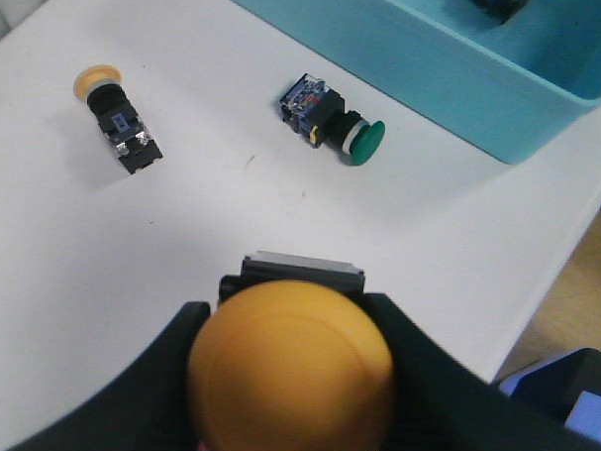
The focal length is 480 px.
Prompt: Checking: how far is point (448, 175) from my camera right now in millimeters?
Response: 371

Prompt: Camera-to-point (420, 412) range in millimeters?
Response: 80

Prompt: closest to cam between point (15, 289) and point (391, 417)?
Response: point (391, 417)

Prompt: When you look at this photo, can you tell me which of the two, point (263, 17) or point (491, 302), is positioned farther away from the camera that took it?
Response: point (263, 17)

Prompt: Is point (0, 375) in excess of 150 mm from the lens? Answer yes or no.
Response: yes

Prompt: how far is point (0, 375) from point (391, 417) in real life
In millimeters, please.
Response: 331

